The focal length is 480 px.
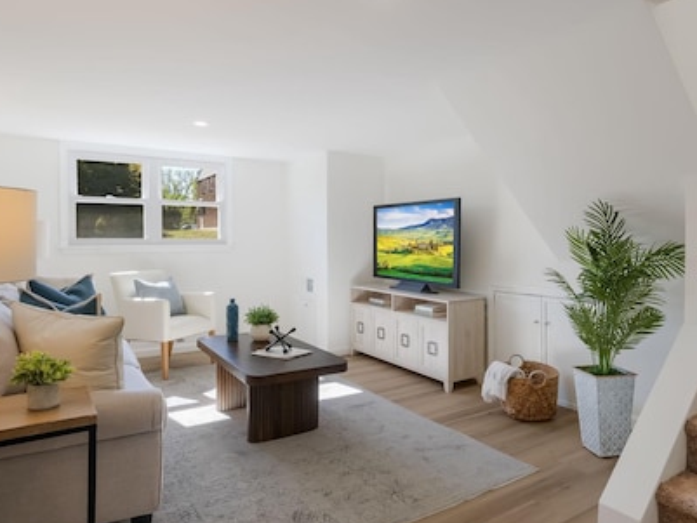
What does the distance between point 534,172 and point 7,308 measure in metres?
3.00

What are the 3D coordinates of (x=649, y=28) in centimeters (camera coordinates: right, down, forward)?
(124, -96, 184)

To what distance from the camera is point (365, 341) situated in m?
4.92

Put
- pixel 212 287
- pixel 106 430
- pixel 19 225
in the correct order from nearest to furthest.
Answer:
pixel 19 225 < pixel 106 430 < pixel 212 287

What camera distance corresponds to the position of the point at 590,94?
2.29m

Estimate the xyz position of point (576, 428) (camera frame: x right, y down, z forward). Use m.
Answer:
(1.48, 1.08, 3.03)

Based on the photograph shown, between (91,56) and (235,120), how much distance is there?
4.39ft

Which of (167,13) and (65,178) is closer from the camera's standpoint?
(167,13)

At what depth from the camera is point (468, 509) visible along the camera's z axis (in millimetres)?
2161

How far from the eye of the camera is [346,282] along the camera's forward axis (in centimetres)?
525

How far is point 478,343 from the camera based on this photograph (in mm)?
4047

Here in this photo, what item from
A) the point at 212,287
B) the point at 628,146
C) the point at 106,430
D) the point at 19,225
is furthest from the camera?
the point at 212,287

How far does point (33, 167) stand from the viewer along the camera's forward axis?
4747mm

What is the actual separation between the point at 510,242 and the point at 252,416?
239cm

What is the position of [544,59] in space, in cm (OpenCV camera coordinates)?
(98, -100, 228)

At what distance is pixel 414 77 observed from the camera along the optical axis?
2.73 meters

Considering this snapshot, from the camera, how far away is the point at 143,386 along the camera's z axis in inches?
86.5

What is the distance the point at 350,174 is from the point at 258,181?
3.90 feet

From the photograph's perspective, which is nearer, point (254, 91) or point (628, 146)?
point (628, 146)

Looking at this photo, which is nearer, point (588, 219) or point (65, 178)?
point (588, 219)

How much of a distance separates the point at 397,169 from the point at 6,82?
3.39 m

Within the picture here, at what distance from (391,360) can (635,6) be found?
3.43 meters

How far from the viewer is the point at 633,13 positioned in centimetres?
183
